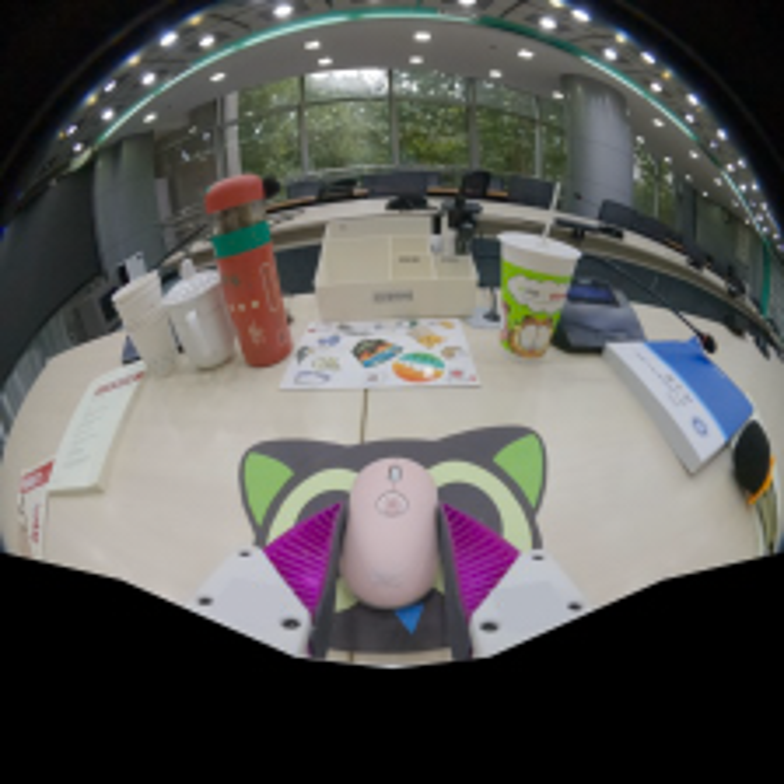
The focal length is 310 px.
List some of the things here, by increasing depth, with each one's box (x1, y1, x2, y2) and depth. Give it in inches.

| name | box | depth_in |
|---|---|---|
| cat-shaped mouse pad | [238, 427, 546, 654] | 8.6 |
| white paper cup | [500, 231, 581, 357] | 10.0 |
| red thermos bottle | [206, 175, 290, 368] | 10.2 |
| white ceramic mug | [164, 259, 234, 368] | 11.8 |
| black desk microphone | [262, 175, 280, 200] | 12.5 |
| white paper cup | [126, 312, 178, 378] | 12.5 |
| sticker sheet | [280, 318, 480, 388] | 13.9 |
| beige storage box | [315, 217, 480, 322] | 16.2 |

